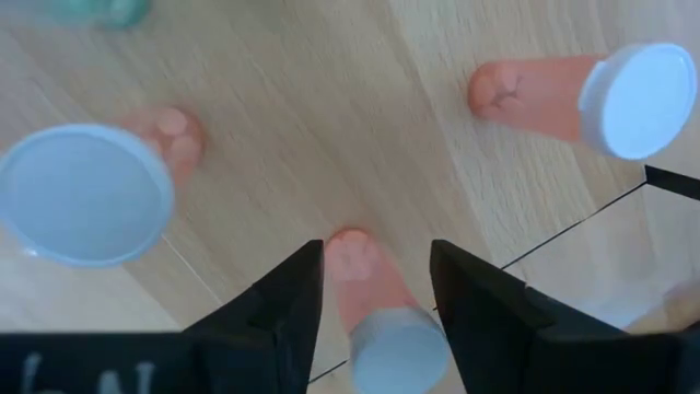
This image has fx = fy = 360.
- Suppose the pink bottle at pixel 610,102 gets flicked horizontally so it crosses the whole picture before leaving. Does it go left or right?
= left
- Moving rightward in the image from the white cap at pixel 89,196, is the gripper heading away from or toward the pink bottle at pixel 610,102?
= toward
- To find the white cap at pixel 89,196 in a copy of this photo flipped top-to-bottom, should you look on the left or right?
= left
